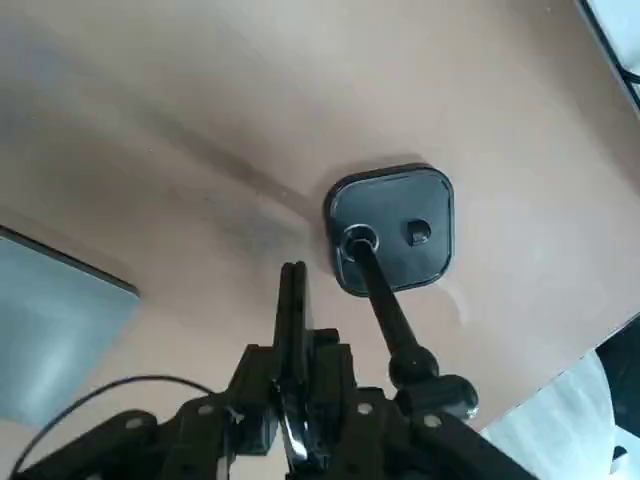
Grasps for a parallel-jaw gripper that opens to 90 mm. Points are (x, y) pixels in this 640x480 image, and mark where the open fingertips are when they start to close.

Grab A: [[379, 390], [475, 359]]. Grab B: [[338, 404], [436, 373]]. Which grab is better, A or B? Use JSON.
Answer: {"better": "A", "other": "finger_hits_object"}

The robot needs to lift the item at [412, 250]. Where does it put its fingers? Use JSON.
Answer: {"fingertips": [[377, 385], [474, 358]]}

